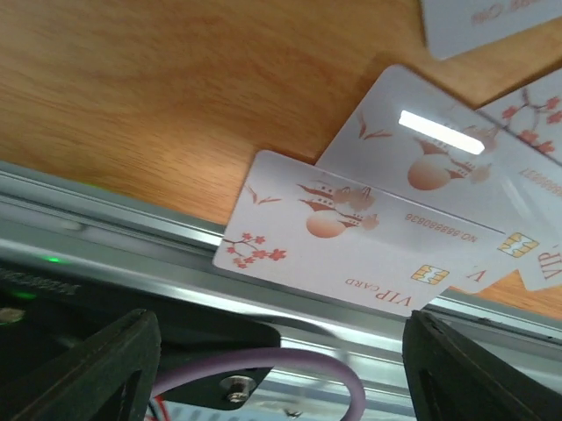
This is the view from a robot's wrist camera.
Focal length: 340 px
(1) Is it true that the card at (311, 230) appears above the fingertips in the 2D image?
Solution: yes
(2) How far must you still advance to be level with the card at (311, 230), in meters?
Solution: 0.027
